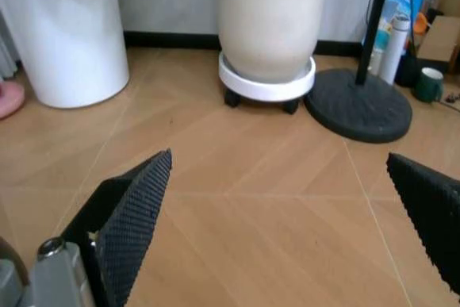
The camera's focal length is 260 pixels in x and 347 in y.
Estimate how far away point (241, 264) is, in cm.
59.1
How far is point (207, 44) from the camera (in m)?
1.363
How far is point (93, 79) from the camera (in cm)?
94.0
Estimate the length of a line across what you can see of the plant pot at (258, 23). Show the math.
True span ≈ 35.4 cm
Edges: (219, 23), (320, 23)
Apparent span = 320 - 219 = 101 px
